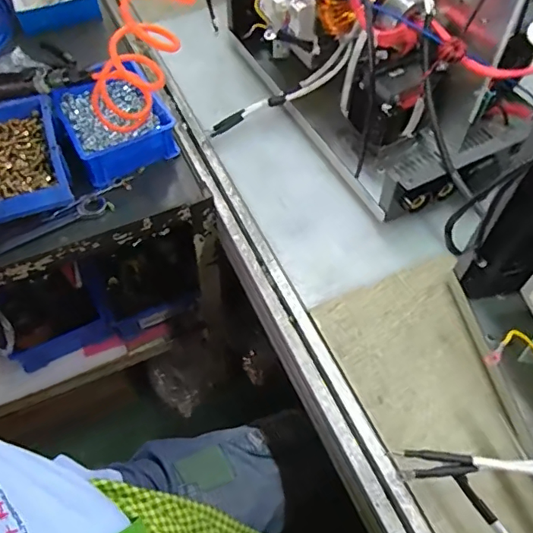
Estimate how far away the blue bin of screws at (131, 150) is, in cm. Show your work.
Opposite edges: (62, 88), (104, 187)
Actual size ~ 16.6 cm
Size in the image = sqrt((104 - 62)**2 + (187 - 88)**2) = 108 px
Focal length ~ 500 px
Depth = focal length * actual size / size in the image = 500 * 16.6 / 108 = 76.9 cm
